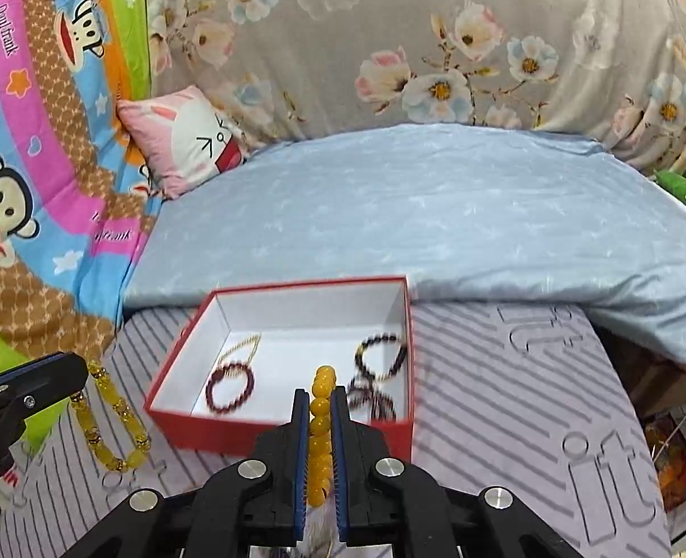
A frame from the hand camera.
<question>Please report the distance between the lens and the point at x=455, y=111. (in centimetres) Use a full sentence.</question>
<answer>Looking through the camera, the point at x=455, y=111 is about 99.9 centimetres away.</answer>
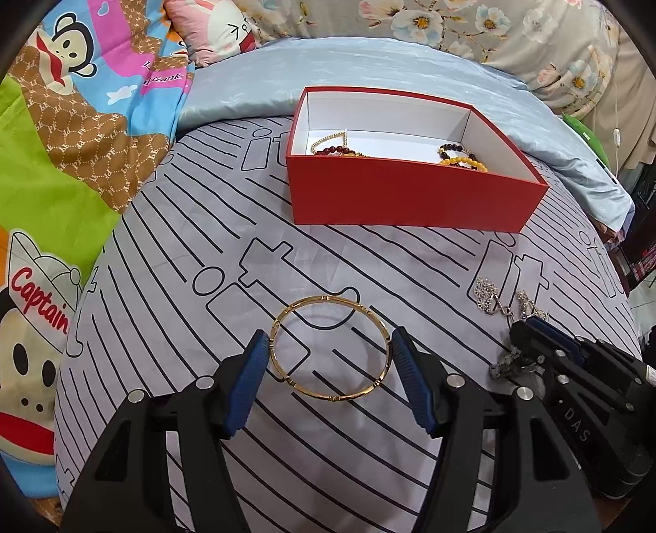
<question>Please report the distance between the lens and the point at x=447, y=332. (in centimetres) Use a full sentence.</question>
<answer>Looking through the camera, the point at x=447, y=332 is about 15.3 centimetres away.</answer>
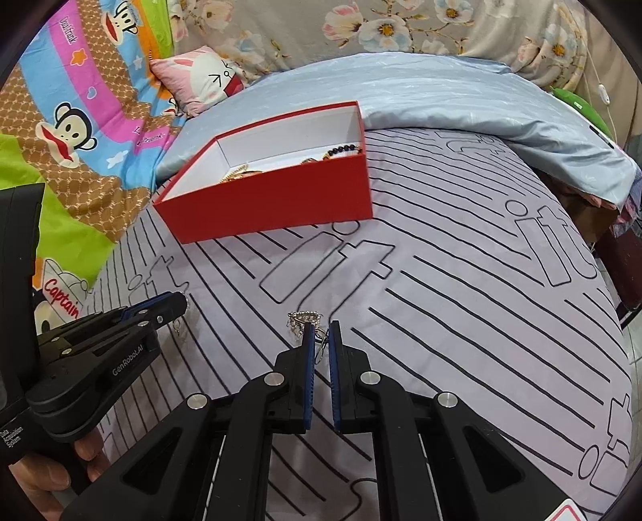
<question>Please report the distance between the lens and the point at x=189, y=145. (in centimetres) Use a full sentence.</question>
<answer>Looking through the camera, the point at x=189, y=145 is about 44.4 centimetres away.</answer>
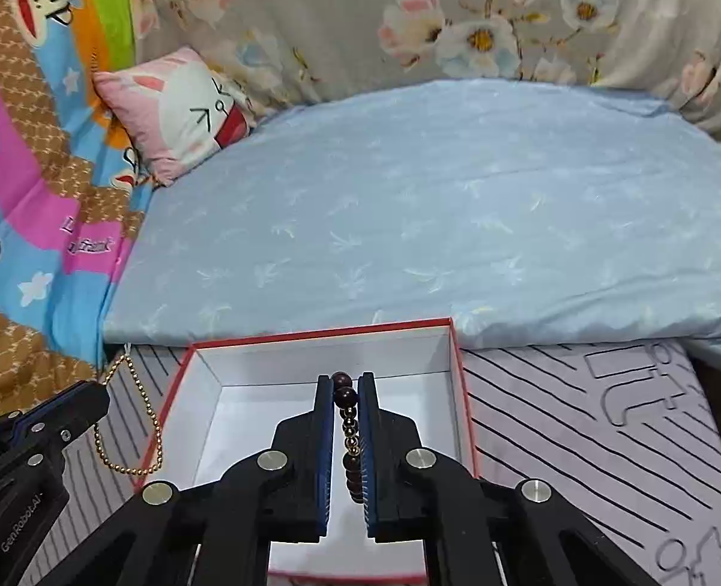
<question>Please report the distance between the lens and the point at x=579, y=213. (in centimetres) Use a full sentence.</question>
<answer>Looking through the camera, the point at x=579, y=213 is about 40.6 centimetres away.</answer>
